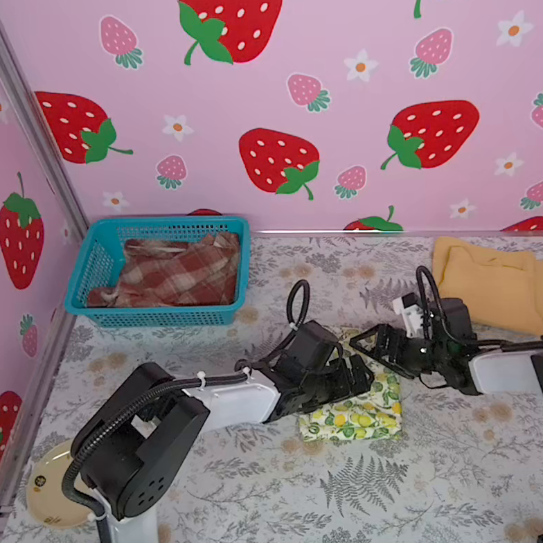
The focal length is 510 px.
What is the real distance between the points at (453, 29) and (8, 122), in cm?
84.1
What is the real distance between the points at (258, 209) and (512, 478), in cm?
77.1
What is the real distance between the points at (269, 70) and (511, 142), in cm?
53.9
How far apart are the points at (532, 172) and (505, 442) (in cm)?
60.9
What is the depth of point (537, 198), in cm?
120.8
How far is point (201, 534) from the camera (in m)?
0.815
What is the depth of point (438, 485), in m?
0.865
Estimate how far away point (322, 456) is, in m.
0.898
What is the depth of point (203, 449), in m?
0.901
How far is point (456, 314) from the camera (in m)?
0.808
